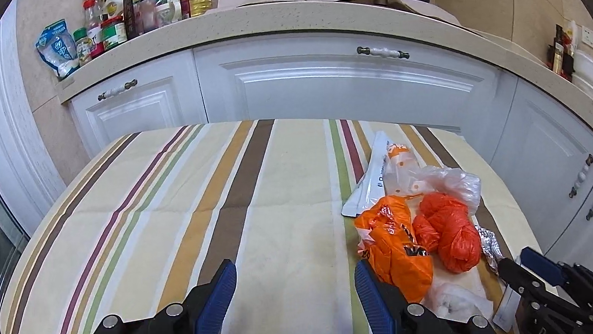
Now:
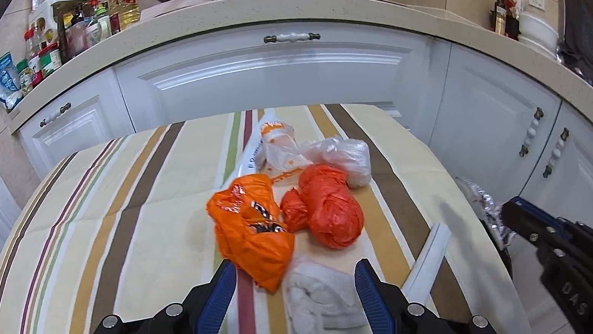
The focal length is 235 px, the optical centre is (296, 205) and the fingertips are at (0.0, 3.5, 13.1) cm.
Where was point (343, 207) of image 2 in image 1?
[474, 238]
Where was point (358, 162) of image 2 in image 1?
[474, 194]
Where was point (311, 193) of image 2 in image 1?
[446, 222]
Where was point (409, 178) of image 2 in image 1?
[494, 211]
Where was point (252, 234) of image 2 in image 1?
[408, 256]
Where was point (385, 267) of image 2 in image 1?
[487, 290]
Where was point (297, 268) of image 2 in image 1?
[445, 289]
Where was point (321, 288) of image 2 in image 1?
[466, 307]
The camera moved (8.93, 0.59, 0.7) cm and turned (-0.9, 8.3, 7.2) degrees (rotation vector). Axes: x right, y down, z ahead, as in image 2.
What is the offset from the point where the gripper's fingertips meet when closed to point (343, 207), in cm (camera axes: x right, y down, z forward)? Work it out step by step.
In image 1: (474, 238)
Lens distortion: too large to triangulate
Estimated depth ≈ 15.9 cm
Right of the camera = (x - centre x) × depth / focal length = (343 - 296) × 15.9 / 235 = 3.2 cm
Down from the camera = (y - centre y) × depth / focal length = (207 - 205) × 15.9 / 235 = 0.1 cm
From the fingertips = (right, down, depth) - fingertips = (3.2, 0.1, 15.9) - (0.0, 3.5, 13.1) = (3.2, -3.4, 2.8) cm
Would the fingertips close on that exact spot? no
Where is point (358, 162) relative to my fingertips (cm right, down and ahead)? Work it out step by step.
In image 1: (474, 194)
Lens distortion: too large to triangulate
Estimated depth ≈ 20.1 cm
Right of the camera ≈ 5.5 cm
Down from the camera ≈ -3.8 cm
From the fingertips = (right, down, depth) - fingertips = (5.5, -3.8, 20.1) - (0.0, 3.5, 13.1) = (5.5, -7.3, 7.0) cm
Would the fingertips close on that exact spot? no
